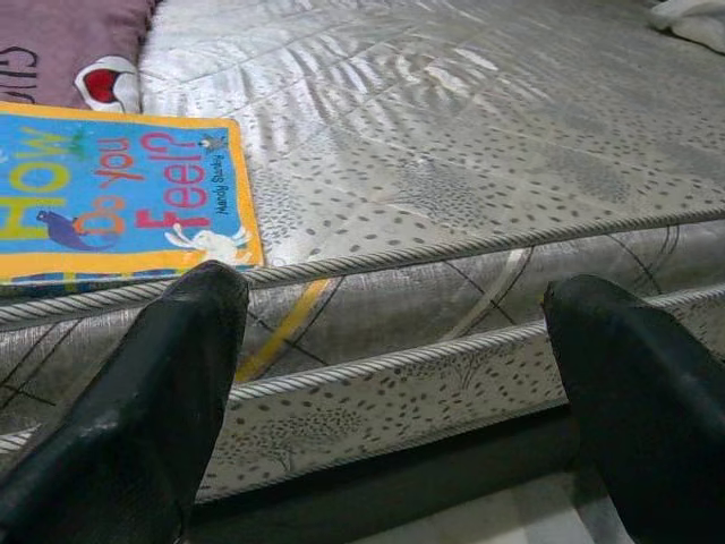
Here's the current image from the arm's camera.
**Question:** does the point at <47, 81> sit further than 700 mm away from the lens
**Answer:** Nope.

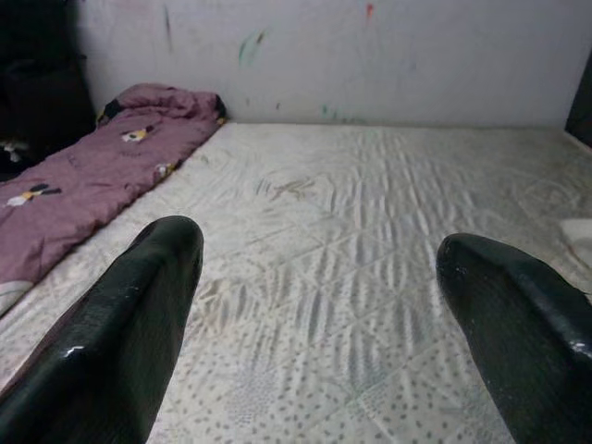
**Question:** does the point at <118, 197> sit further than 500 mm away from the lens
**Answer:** Yep.

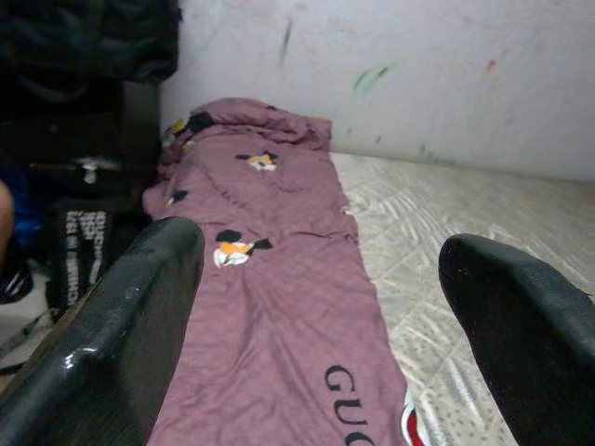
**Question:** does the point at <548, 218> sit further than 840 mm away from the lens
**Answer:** Yep.

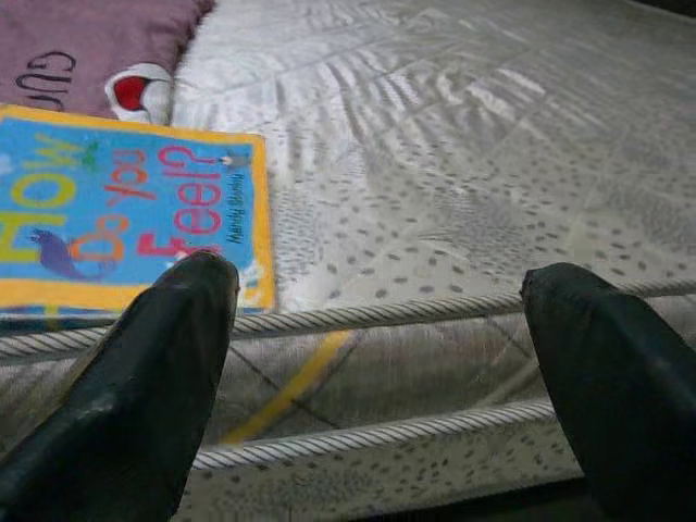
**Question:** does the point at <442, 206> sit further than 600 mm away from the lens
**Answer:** Nope.

